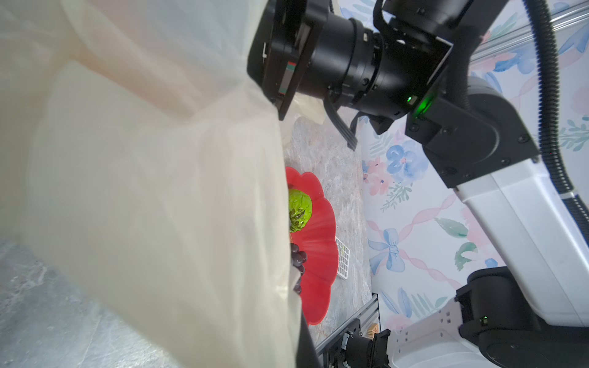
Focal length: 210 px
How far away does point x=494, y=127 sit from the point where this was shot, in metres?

0.148

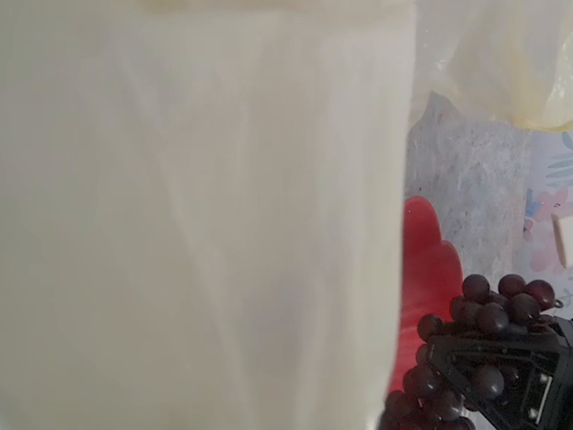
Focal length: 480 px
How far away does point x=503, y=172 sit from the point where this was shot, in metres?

0.668

